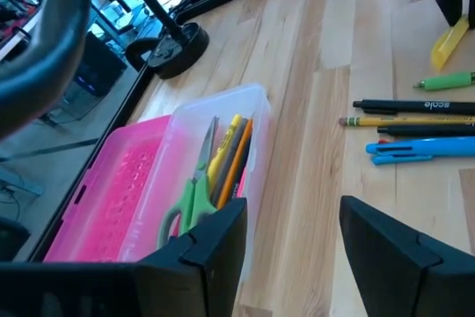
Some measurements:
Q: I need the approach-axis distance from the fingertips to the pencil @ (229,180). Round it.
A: Approx. 18 centimeters
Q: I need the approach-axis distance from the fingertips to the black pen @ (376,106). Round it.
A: Approx. 17 centimeters
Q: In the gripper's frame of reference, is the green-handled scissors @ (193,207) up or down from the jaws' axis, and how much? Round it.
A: Down: 8 centimeters
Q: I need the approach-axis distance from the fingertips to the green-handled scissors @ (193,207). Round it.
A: Approx. 15 centimeters
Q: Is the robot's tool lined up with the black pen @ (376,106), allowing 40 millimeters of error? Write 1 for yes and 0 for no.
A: 0
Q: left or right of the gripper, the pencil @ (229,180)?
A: Left
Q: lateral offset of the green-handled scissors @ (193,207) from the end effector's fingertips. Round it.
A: Left: 8 centimeters
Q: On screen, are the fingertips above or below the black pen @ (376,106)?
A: Below
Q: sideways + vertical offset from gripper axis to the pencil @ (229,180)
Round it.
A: Left: 5 centimeters / down: 6 centimeters
